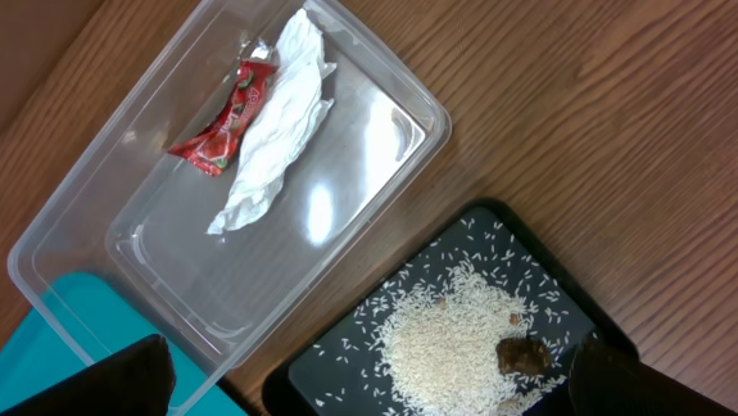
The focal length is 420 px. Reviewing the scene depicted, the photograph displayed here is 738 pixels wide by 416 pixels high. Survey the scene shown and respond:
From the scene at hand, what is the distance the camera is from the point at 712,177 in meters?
0.339

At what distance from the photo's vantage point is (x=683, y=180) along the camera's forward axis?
0.342 meters

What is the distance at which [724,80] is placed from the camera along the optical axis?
1.096ft

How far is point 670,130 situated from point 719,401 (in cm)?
23.1

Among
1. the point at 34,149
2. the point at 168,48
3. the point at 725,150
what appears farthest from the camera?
the point at 34,149

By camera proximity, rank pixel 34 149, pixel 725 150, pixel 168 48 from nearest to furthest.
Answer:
pixel 168 48 → pixel 725 150 → pixel 34 149

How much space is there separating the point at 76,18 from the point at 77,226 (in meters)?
0.212

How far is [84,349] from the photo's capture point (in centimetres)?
31.7

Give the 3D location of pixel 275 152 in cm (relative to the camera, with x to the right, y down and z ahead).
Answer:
(-7.9, -4.7, 35.4)

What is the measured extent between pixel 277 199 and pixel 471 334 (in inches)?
8.51

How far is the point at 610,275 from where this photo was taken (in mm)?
355

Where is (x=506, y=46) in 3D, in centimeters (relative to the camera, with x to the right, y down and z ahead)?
(11.9, -14.0, 36.0)

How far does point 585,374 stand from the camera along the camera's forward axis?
8.9 centimetres

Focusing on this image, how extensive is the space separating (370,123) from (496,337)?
22.1cm

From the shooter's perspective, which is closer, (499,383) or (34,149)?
(499,383)

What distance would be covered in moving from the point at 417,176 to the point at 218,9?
20.7cm

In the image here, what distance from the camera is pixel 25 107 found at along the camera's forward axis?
0.433m

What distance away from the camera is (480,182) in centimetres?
36.8

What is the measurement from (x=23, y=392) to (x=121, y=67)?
0.365 m

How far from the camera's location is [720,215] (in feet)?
1.113

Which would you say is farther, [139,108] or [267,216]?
[267,216]

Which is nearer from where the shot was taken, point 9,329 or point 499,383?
point 499,383

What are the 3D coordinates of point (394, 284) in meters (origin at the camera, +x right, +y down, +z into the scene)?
(0.024, 0.070, 0.381)
